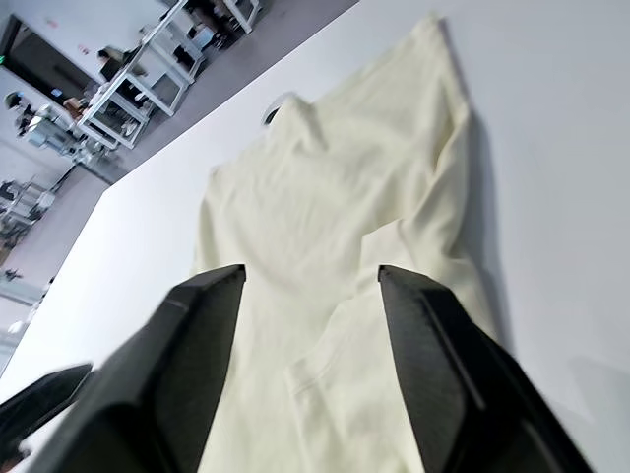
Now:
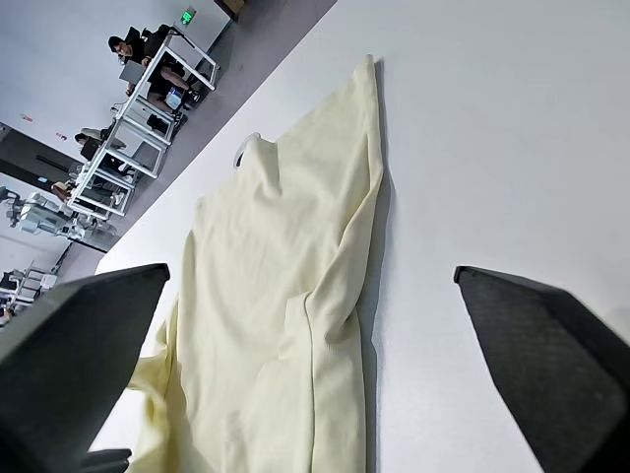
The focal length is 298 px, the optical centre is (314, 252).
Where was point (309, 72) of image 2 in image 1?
[364, 35]
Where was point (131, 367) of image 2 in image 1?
on the gripper
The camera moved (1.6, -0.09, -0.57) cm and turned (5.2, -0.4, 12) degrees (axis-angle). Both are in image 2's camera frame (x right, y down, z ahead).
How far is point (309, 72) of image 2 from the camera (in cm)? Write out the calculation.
Match in image 1: (364, 35)
Lens distortion: small
Without the rotation = (364, 35) rotated by (-5.2, 0.4, -12) degrees = (322, 68)
Shift in x = 322 - 309 = 13 px
Pixels from centre = 322 - 314 = 8 px
Depth = (focal length * move right - pixels from centre * move ahead) / shift = (298 * 1.6 - 8 * (-0.57)) / 13 = (476.8 - (-4.56)) / 13 = 481.36 / 13 = 37.0 cm
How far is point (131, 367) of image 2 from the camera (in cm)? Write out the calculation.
Match in image 1: it moves with the camera, so can't triangulate
Depth ≈ 7.9 cm
